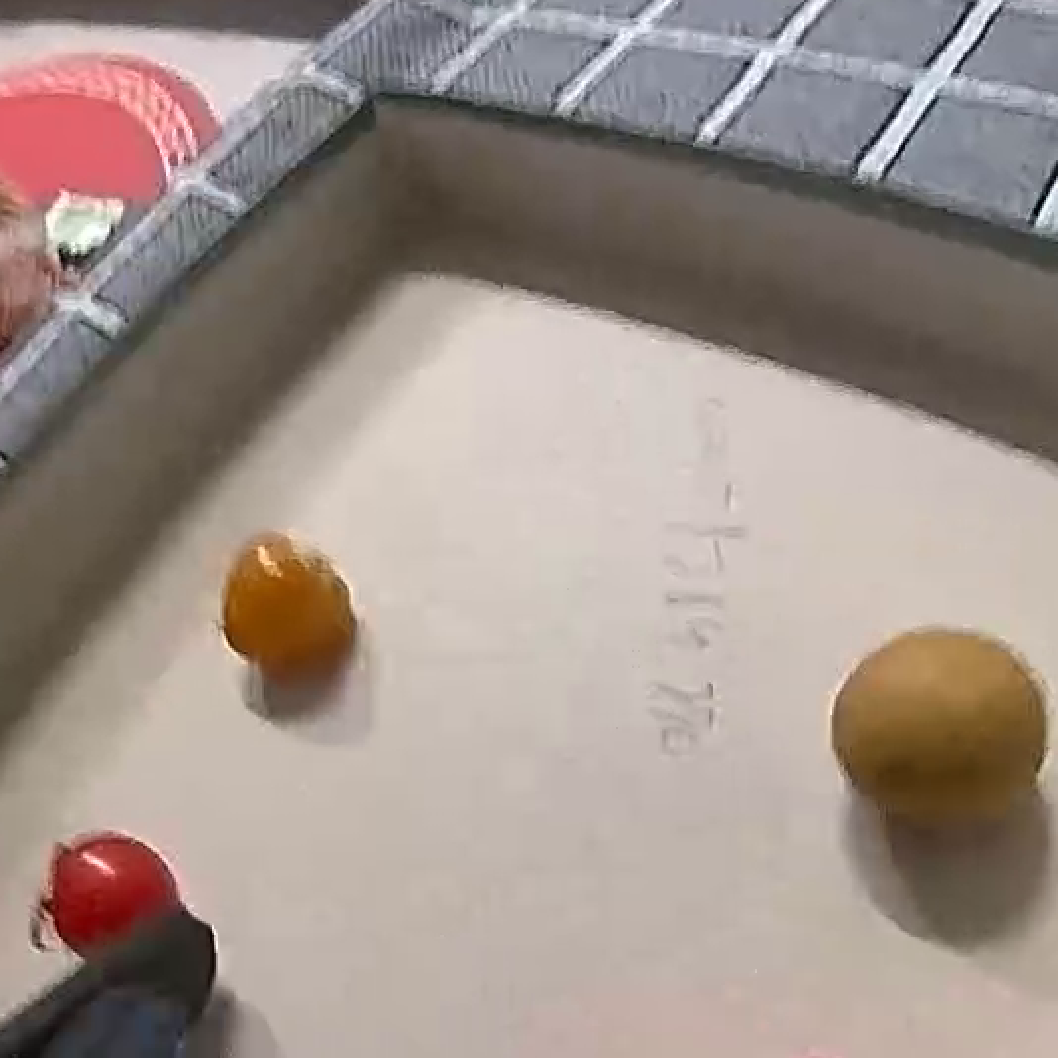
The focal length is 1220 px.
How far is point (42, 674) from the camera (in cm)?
21.1
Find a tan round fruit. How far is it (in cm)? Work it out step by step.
Position in the image: (942, 720)
Endpoints: (833, 725), (1047, 725)
Size in the image = 1047 - 833 = 214 px
True size ~ 2.7 cm
Depth = focal length * true size / size in the image = 1220 * 2.7 / 214 = 15.4 cm
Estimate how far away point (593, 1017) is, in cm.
15.8
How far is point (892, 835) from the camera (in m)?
0.16
